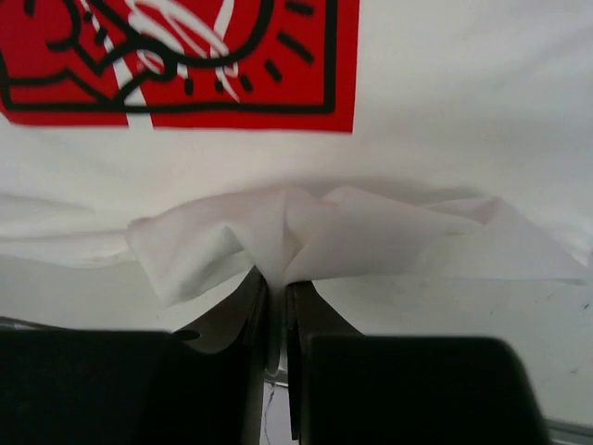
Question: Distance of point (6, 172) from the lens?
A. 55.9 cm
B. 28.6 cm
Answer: B.

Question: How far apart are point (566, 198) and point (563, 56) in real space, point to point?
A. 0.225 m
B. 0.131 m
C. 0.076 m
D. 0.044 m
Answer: C.

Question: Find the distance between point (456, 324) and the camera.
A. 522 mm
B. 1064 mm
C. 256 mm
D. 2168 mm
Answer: C.

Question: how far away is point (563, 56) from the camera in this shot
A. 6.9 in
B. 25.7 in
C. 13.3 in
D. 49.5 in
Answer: A.

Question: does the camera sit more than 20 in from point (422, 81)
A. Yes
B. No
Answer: B.

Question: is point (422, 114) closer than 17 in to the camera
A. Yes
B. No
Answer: A.

